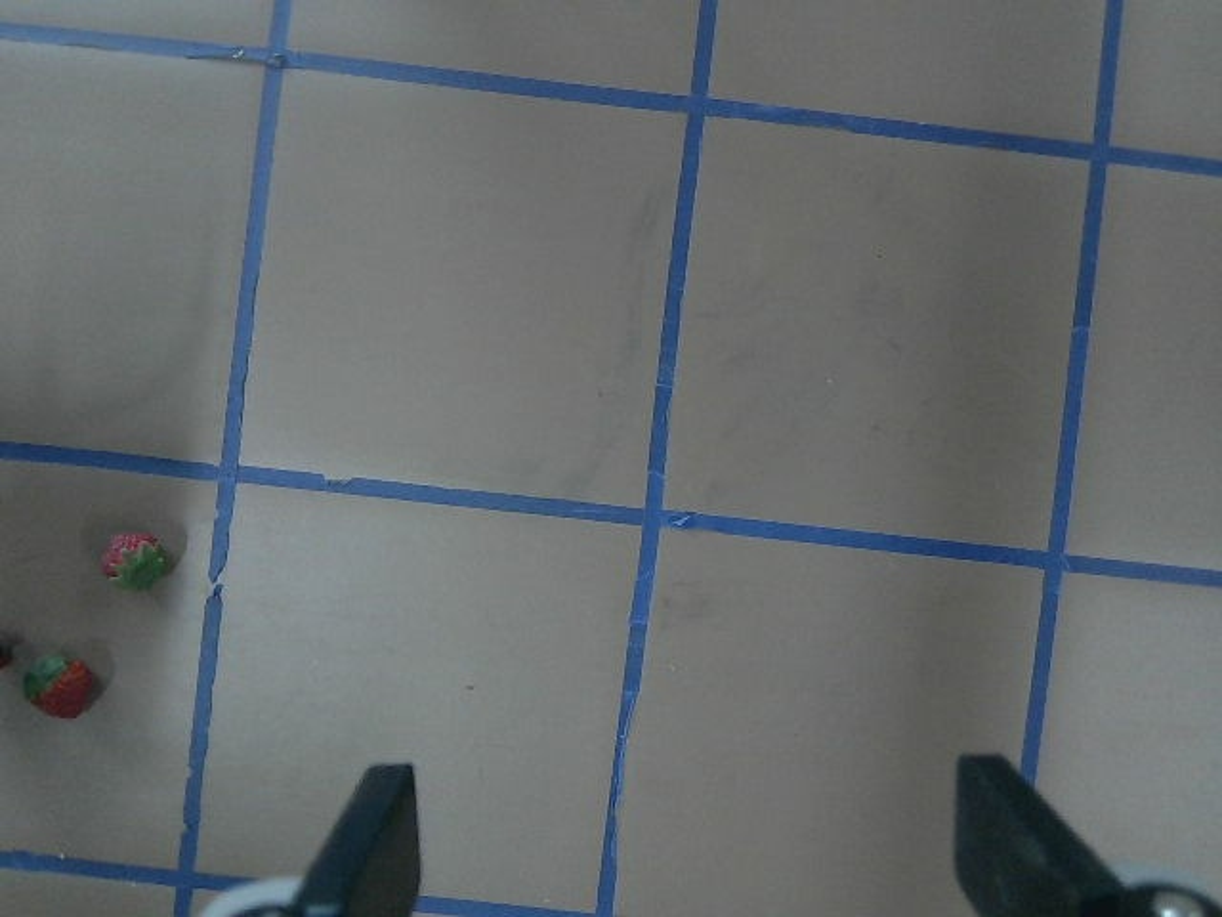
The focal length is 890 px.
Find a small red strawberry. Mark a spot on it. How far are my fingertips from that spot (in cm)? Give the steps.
Where the fingertips would meet: at (681, 780), depth: about 16.0 cm
Small red strawberry: at (134, 562), depth: about 47.6 cm
Forward = object depth - fingertip depth = 47.6 - 16.0 = 31.6 cm
Right of the fingertips: about -27.0 cm
Down from the fingertips: about -0.3 cm
Total distance = sqrt(forward^2 + right^2 + down^2) = sqrt(31.6^2 + (-27.0)^2 + (-0.3)^2) = 41.6 cm
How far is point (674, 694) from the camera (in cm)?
51.2
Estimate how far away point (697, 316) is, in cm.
50.6
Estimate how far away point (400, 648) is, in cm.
50.8
